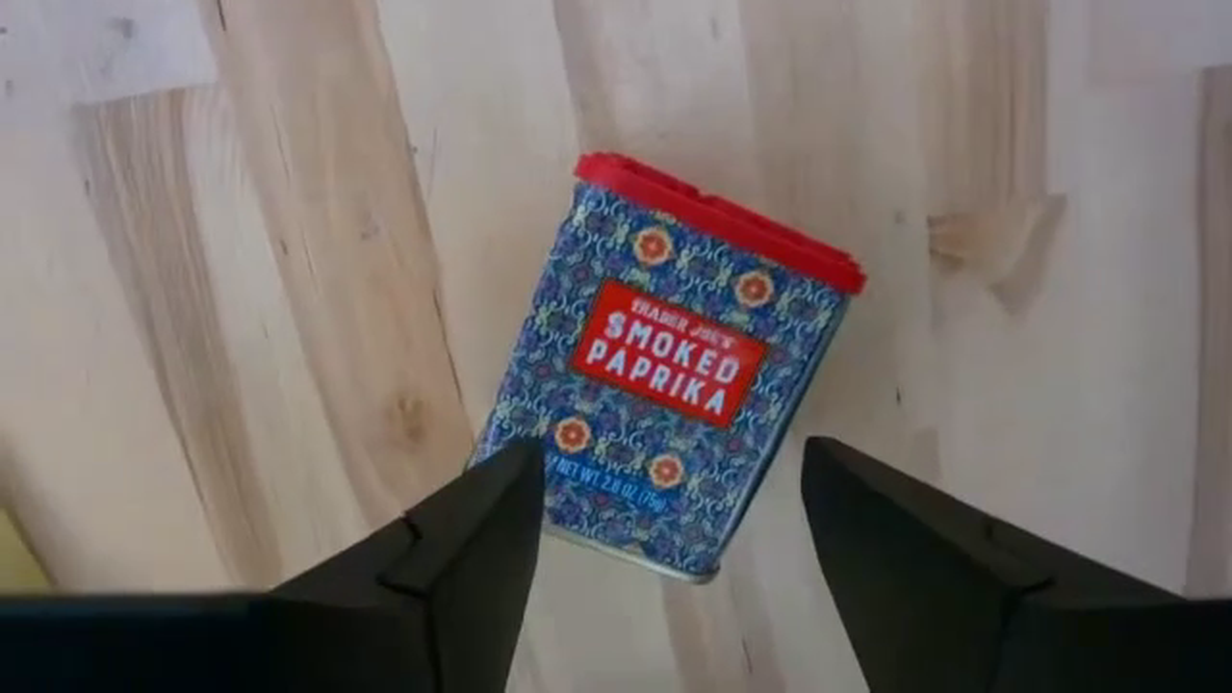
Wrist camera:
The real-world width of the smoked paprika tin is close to 2 inches.
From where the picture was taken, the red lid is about 5 inches away.
